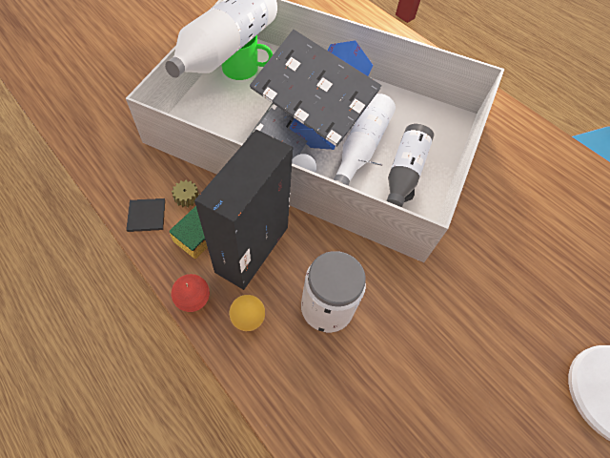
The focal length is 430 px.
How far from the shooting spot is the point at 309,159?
0.796m

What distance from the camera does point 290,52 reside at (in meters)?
0.817

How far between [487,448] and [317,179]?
1.536ft

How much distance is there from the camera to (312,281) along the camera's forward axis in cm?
60.6

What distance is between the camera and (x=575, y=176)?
0.898 metres

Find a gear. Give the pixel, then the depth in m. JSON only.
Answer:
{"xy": [185, 194], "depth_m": 0.791}

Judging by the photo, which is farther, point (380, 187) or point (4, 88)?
point (4, 88)

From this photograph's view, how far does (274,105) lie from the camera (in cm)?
83.3

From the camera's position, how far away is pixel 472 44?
8.412 feet

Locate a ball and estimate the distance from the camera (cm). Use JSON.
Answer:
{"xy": [247, 313], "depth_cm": 65.4}

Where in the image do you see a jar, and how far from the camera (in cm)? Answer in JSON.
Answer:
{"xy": [333, 291], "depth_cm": 60.1}

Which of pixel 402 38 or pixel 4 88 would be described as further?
pixel 4 88

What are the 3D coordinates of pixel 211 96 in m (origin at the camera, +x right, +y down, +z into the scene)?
(-0.207, -0.291, 0.945)

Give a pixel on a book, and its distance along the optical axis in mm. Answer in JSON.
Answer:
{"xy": [315, 87], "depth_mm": 805}

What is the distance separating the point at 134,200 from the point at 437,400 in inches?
24.24

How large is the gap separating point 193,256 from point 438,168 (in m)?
0.510

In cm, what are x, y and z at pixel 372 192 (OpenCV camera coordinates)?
(12.9, -7.1, 84.5)

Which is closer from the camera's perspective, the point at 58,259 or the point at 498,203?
the point at 498,203

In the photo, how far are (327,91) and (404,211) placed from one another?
279 mm

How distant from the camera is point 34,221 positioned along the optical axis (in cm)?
180.7

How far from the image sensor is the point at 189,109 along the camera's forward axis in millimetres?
923
